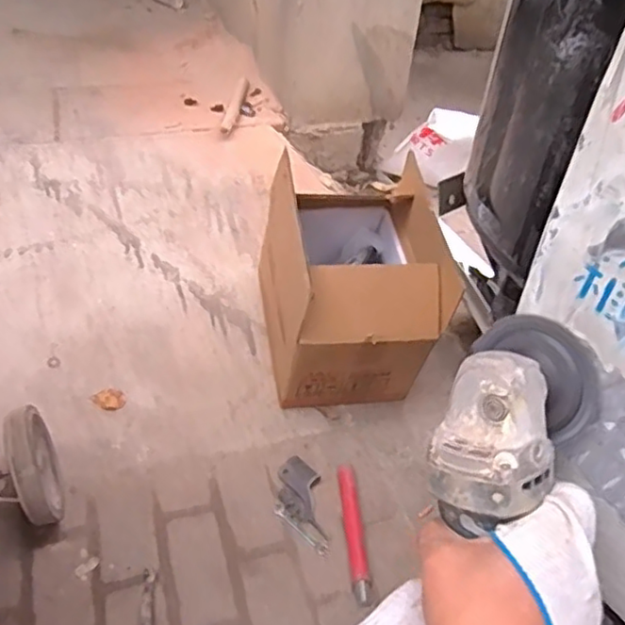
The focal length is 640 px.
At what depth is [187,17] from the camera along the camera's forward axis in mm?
2328

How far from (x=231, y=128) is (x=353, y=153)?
0.389 metres

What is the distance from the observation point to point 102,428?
1161mm

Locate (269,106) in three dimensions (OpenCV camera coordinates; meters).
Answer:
(-0.121, -0.576, 1.796)

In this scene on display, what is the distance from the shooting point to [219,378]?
1.255 metres

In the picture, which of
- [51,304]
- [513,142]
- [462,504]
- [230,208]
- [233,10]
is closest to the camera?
[462,504]

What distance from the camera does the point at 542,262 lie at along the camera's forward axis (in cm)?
43.6

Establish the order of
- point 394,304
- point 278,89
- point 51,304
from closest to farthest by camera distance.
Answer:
point 394,304
point 51,304
point 278,89

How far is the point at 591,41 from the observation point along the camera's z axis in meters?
0.366

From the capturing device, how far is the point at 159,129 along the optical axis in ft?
5.494

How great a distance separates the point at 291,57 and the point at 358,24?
0.190 metres

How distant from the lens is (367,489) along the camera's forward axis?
3.686ft

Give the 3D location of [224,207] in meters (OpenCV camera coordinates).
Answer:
(-0.210, -0.250, 1.537)

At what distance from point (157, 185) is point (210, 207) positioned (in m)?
0.140

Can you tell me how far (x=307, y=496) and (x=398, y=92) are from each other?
1202 mm

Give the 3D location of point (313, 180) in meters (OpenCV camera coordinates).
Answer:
(0.002, -0.355, 1.730)

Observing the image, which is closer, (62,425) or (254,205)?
(62,425)

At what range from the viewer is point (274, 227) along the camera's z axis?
1.179 m

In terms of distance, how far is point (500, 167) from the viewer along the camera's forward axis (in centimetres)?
47.1

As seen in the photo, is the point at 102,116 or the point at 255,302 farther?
the point at 102,116

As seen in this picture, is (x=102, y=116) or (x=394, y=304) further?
(x=102, y=116)

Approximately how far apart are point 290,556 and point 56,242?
32.99 inches

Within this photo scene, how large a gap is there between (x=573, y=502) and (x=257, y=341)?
94.6 cm
